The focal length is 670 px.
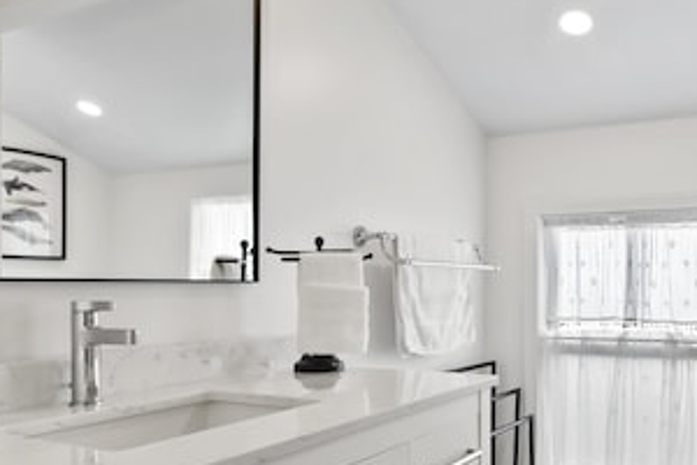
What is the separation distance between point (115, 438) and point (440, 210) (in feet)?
5.57

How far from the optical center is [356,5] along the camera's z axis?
92.9 inches

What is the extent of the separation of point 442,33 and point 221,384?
1585 millimetres

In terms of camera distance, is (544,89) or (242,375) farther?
(544,89)

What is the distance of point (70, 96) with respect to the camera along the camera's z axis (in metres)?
1.57

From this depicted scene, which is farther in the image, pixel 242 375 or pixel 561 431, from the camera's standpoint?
pixel 561 431

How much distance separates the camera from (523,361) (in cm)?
294

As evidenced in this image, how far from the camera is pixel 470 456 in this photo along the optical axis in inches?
59.7

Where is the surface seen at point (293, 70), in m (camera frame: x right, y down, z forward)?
(-0.14, -0.46, 2.08)

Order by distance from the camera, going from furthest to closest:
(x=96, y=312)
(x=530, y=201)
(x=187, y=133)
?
1. (x=530, y=201)
2. (x=187, y=133)
3. (x=96, y=312)

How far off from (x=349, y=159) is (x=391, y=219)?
0.30m

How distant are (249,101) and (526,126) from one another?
1493 mm

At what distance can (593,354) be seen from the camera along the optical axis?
9.04 feet

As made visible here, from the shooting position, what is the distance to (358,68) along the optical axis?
7.71ft

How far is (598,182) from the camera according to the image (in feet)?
9.16

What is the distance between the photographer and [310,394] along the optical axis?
146 centimetres

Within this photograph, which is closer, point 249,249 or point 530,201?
point 249,249

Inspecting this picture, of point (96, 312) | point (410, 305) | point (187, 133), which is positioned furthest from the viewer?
point (410, 305)

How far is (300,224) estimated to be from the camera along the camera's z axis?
206cm

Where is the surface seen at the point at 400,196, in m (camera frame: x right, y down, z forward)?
(0.21, -0.13, 2.51)

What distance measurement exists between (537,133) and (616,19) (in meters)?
0.77

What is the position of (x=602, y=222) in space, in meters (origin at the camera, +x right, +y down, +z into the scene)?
(1.10, -0.05, 2.77)

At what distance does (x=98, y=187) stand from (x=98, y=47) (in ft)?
0.99
